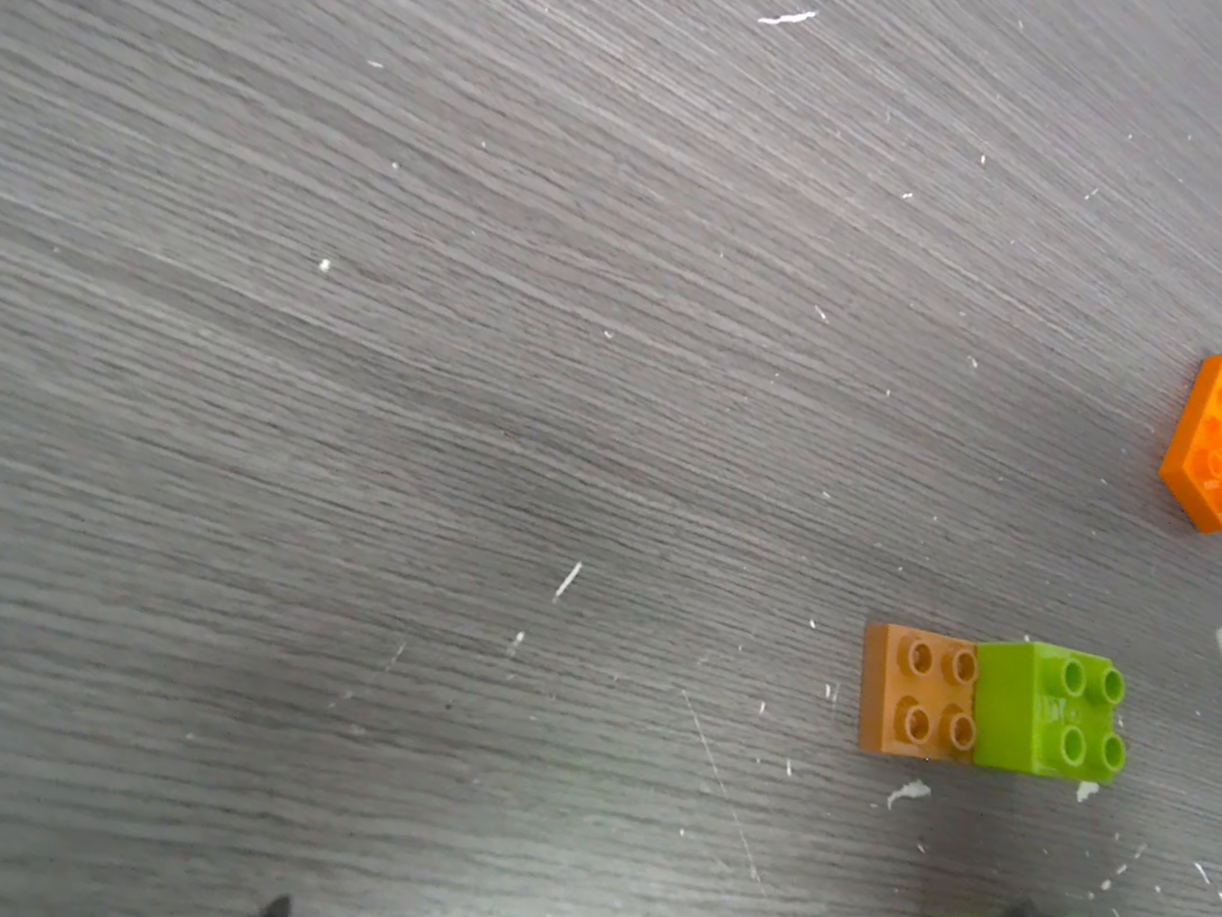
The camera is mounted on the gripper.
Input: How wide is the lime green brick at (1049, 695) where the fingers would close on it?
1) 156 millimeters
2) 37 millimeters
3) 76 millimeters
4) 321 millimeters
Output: 2
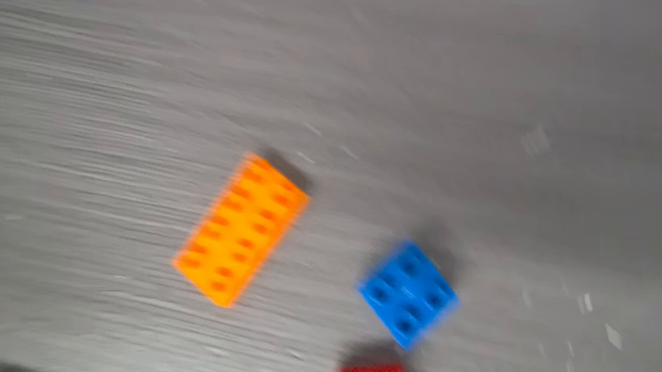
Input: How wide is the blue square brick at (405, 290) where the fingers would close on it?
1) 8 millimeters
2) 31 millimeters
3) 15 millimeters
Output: 2
